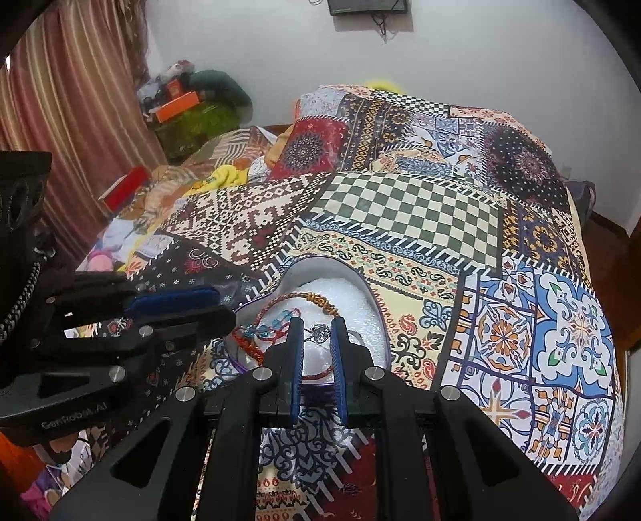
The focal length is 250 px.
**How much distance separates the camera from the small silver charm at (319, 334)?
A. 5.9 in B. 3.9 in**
A.

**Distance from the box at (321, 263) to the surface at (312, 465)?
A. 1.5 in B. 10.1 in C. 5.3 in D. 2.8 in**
C.

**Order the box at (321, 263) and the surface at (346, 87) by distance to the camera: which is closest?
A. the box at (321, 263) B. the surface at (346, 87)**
A.

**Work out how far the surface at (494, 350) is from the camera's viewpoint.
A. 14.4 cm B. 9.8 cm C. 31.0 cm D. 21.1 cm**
A.

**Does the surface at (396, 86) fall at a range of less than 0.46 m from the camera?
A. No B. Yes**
A.

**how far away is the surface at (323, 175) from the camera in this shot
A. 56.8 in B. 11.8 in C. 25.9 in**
B.

